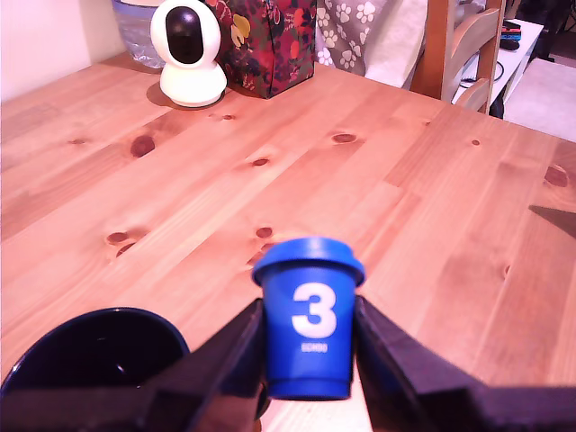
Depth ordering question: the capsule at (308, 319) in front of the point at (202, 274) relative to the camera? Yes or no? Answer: yes
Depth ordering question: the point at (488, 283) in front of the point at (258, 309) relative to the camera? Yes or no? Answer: no
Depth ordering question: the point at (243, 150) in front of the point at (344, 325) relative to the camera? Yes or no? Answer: no
